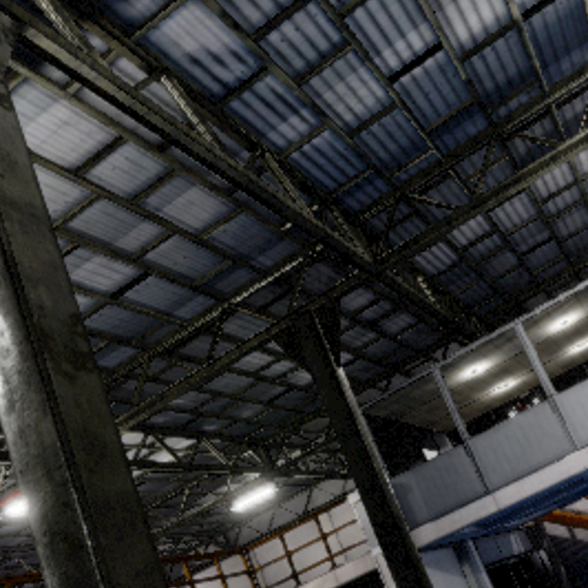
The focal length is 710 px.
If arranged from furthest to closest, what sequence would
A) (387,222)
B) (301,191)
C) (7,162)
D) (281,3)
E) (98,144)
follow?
(387,222) → (301,191) → (98,144) → (281,3) → (7,162)

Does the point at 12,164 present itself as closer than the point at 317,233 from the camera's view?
Yes

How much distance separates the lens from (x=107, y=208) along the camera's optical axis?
10795mm

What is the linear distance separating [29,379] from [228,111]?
6.30 meters

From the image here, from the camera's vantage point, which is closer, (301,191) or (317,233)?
(317,233)

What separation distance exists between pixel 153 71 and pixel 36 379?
5388mm

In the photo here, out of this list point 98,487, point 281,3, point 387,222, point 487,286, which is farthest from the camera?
point 487,286

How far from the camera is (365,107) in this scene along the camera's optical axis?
10586mm

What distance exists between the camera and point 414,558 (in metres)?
10.5

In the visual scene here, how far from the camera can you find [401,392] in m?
15.4

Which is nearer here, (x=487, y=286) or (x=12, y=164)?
(x=12, y=164)

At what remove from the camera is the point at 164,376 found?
15.8m

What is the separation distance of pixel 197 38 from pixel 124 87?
1.50 meters

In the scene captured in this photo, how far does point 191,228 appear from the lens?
1174 centimetres

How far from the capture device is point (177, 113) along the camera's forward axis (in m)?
9.70

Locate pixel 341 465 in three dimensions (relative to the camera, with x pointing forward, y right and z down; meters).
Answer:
(27.60, 1.94, 6.85)

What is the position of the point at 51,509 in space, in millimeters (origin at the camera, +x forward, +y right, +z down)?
(3980, -1267, 1184)

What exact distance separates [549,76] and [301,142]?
405 centimetres

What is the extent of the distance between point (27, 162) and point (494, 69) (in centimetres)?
754

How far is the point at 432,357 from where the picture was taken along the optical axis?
20.4 metres

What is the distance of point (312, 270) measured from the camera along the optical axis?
45.9 feet

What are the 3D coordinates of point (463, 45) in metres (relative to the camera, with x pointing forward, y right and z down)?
(10.11, 2.39, -3.31)

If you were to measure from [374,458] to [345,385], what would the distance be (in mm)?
1390
